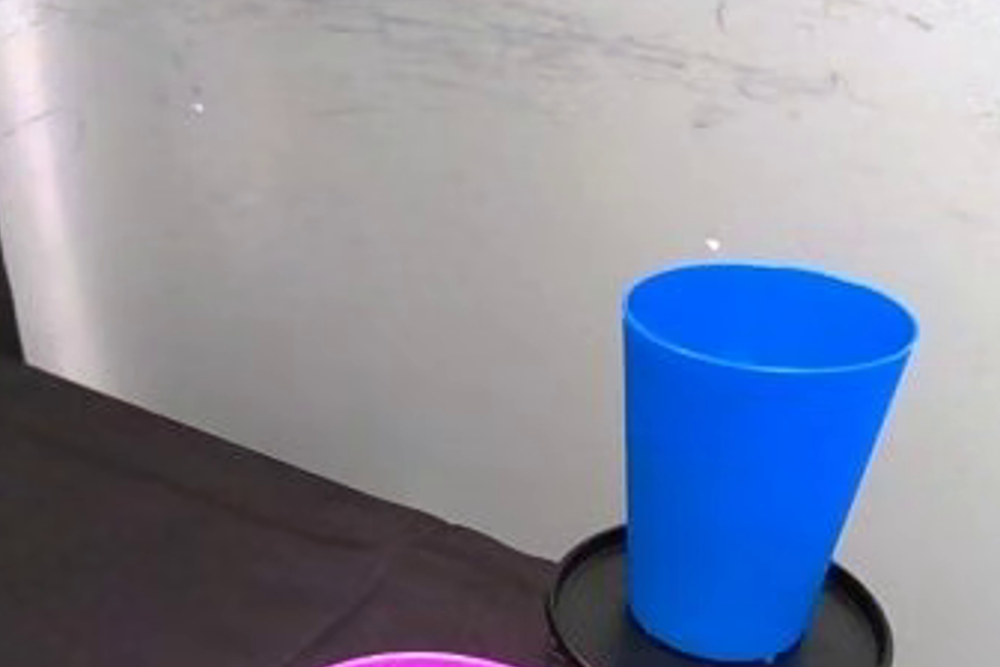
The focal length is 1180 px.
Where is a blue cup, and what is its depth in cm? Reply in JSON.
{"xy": [760, 370], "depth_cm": 23.7}
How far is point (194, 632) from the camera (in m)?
0.451
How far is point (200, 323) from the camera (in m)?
0.996
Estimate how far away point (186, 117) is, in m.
0.904
